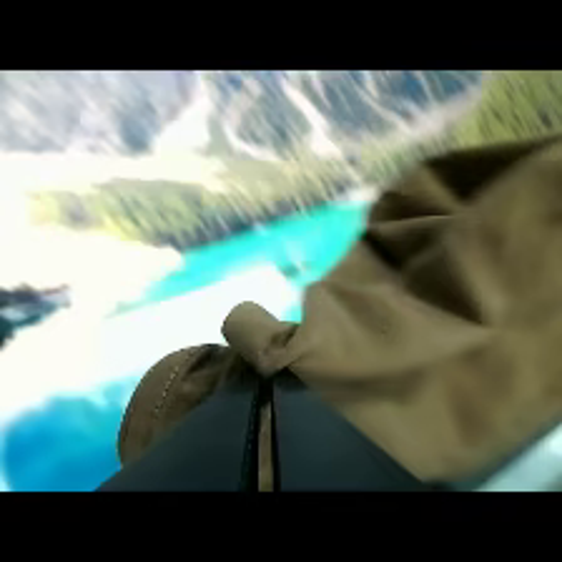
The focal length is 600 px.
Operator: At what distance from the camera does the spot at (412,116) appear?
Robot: 74.5 centimetres
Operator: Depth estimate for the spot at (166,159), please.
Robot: 59.4 centimetres
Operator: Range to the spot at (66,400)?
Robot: 48.8 centimetres
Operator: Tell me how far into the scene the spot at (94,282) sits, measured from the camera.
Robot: 52.6 centimetres
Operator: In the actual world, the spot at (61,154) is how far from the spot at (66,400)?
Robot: 22.6 centimetres
